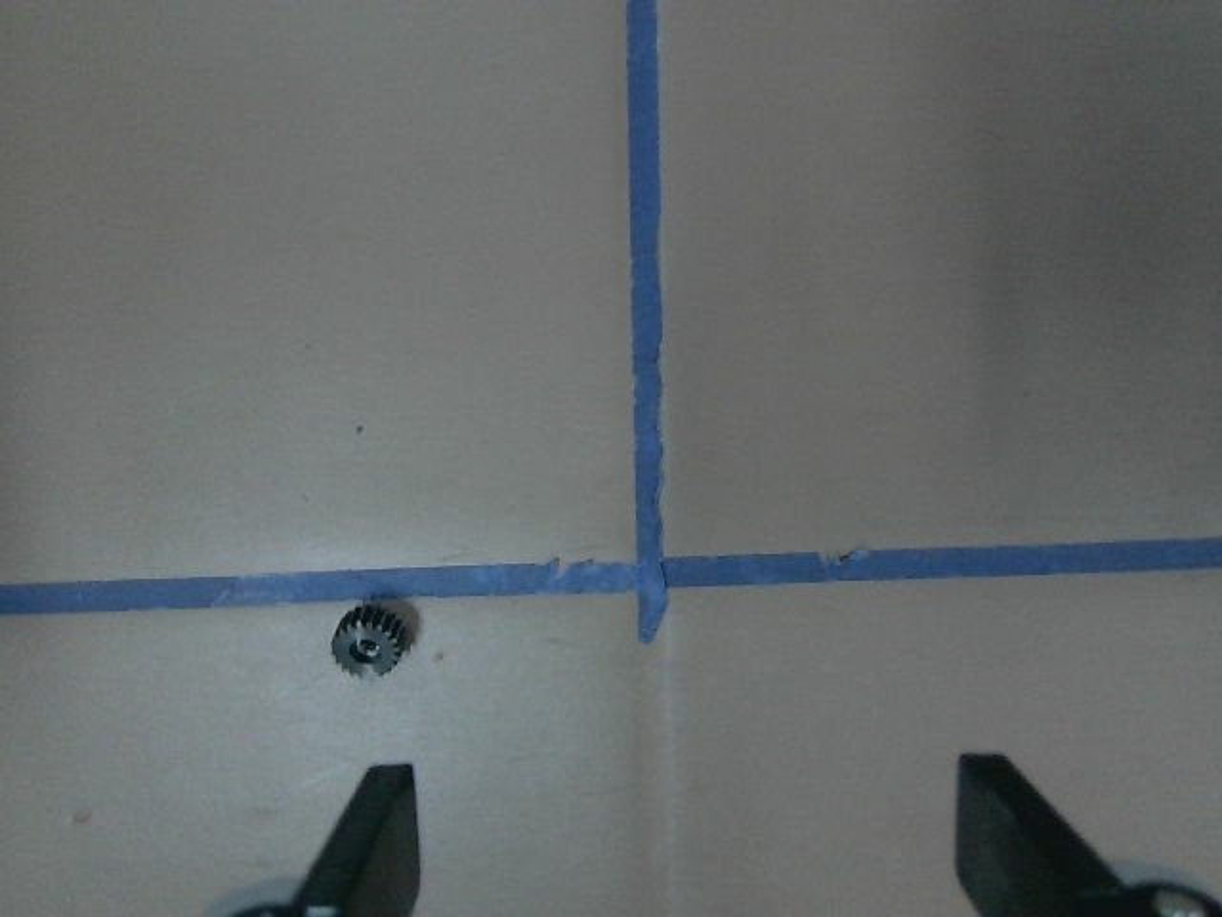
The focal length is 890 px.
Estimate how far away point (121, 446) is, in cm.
33.7
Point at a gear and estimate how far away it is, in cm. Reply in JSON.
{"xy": [371, 640], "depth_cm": 34.0}
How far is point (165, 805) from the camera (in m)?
0.345
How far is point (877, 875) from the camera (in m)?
0.355
